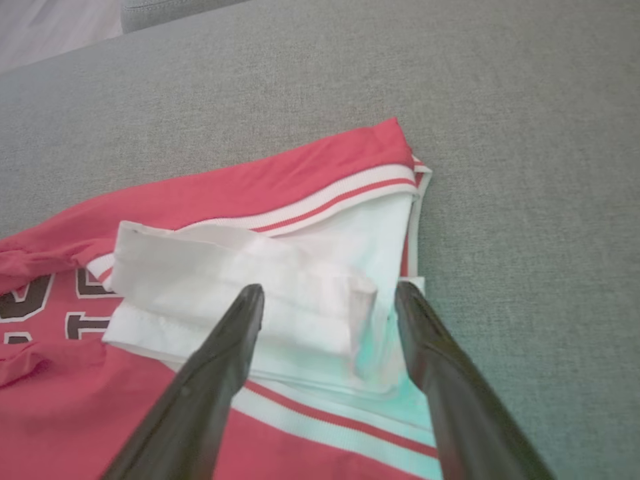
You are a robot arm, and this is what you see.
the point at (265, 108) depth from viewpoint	22.1 cm
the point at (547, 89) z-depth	19.2 cm
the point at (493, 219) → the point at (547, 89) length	9.7 cm
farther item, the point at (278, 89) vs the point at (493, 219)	the point at (278, 89)
